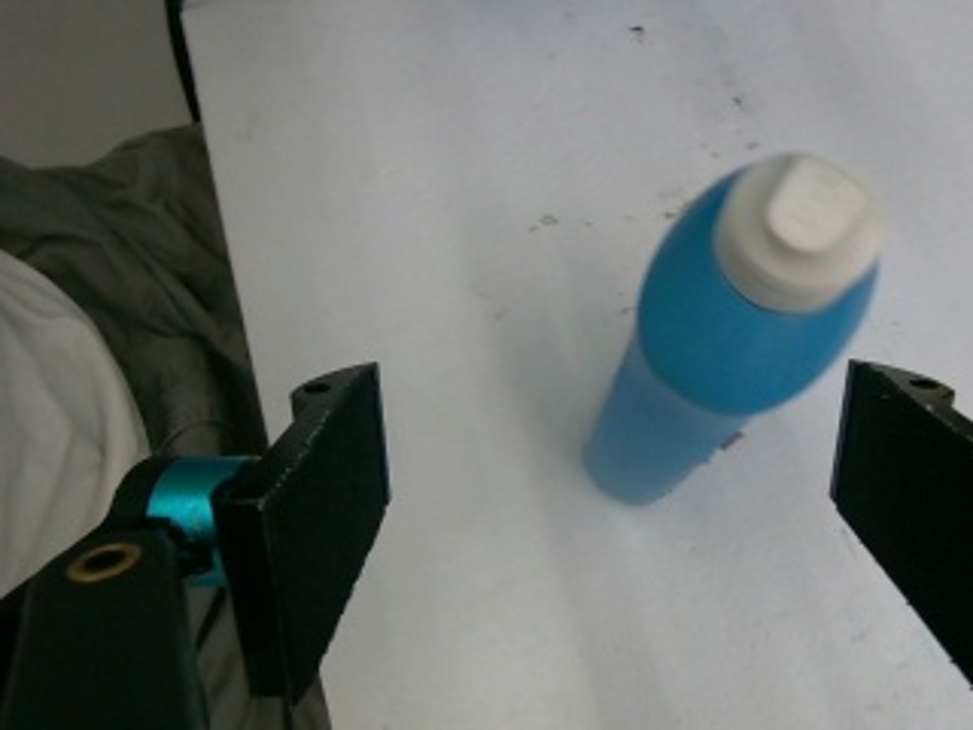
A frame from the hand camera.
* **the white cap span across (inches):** 1.2
